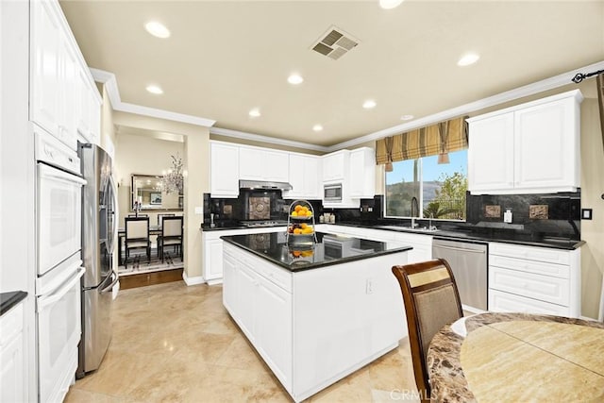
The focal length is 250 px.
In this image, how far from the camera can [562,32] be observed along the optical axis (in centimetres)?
200

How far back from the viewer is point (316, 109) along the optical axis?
370 cm

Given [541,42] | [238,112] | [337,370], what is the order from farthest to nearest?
[238,112], [541,42], [337,370]

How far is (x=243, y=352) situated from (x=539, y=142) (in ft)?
11.6

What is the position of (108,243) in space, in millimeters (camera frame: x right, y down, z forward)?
(-1564, 343, 2057)

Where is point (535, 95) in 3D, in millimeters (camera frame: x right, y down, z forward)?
(2670, -1208, 2914)

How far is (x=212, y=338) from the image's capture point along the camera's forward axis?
2.39 m

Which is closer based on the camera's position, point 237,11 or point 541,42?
point 237,11

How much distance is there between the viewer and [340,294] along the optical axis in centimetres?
177

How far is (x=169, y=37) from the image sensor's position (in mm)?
2061

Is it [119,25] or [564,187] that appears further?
[564,187]

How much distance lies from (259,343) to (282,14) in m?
2.46

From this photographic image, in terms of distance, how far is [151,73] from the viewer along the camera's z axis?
2.63 meters

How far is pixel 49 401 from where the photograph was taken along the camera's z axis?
1.33 meters

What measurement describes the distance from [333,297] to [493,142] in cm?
274

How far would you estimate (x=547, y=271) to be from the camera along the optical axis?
7.88ft

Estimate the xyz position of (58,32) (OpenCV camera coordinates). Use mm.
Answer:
(-1422, -989, 1492)

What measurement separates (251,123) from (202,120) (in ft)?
2.54

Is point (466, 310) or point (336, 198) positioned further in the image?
point (336, 198)

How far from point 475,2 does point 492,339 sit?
204 cm

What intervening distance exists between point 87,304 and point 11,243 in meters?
0.96

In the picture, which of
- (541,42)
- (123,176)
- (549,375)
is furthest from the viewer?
(123,176)

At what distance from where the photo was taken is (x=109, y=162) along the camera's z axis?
218cm
